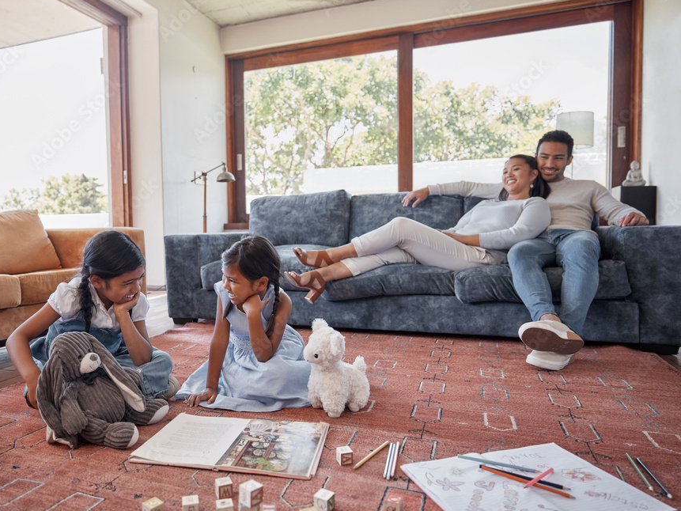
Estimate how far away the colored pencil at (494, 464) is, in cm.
97.9
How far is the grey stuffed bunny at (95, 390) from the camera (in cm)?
116.5
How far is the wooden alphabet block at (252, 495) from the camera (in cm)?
83.0
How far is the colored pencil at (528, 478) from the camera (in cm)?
89.6
